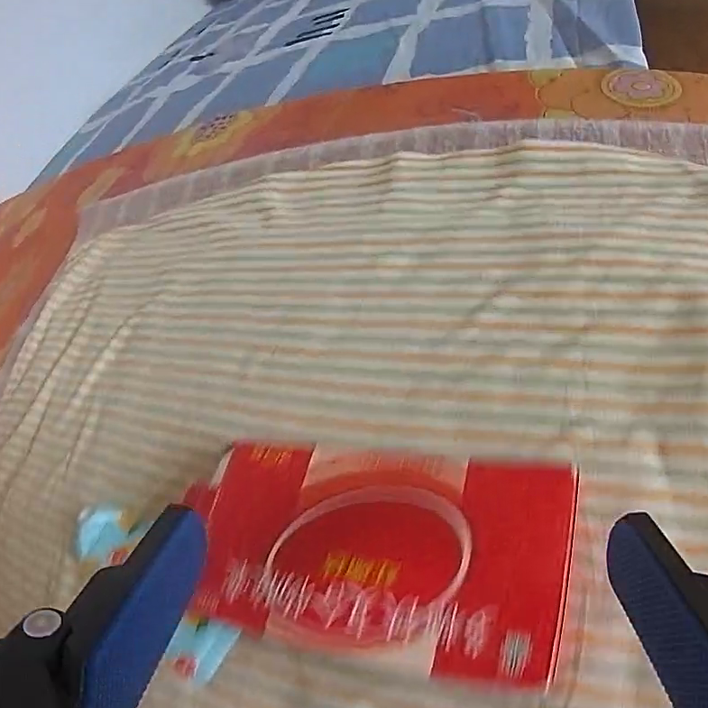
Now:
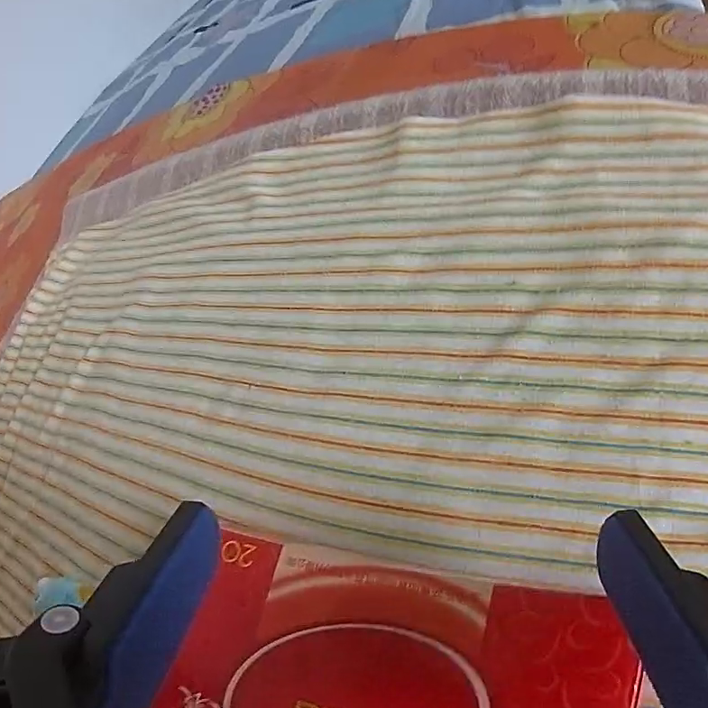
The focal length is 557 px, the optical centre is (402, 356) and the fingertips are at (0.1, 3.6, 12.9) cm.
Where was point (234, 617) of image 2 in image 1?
[273, 501]
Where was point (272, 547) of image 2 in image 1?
[304, 447]
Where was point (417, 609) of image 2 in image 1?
[414, 482]
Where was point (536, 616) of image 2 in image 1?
[499, 477]
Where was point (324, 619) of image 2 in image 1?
[345, 493]
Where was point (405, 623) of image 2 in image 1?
[405, 492]
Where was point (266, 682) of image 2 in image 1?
[299, 545]
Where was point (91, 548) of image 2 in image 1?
[131, 486]
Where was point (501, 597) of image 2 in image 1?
[473, 472]
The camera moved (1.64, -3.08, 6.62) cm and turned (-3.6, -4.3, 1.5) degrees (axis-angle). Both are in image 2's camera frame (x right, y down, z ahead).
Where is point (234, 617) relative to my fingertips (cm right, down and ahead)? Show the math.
Same point in image 1: (273, 501)
Lens distortion: too large to triangulate
Estimated depth ≈ 13.9 cm
Right of the camera ≈ -4.7 cm
Down from the camera ≈ 7.3 cm
From the fingertips = (right, down, depth) - fingertips = (-4.7, 7.3, 13.9) - (0.1, 3.6, 12.9) = (-4.8, 3.7, 1.0) cm
If I closed now, would that point be between the fingertips? no
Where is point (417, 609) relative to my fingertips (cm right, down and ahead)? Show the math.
Same point in image 1: (414, 482)
Lens distortion: too large to triangulate
Estimated depth ≈ 12.4 cm
Right of the camera ≈ 0.3 cm
Down from the camera ≈ 6.1 cm
From the fingertips = (right, down, depth) - fingertips = (0.3, 6.1, 12.4) - (0.1, 3.6, 12.9) = (0.2, 2.5, -0.5) cm
If I closed now, would that point be between the fingertips? no
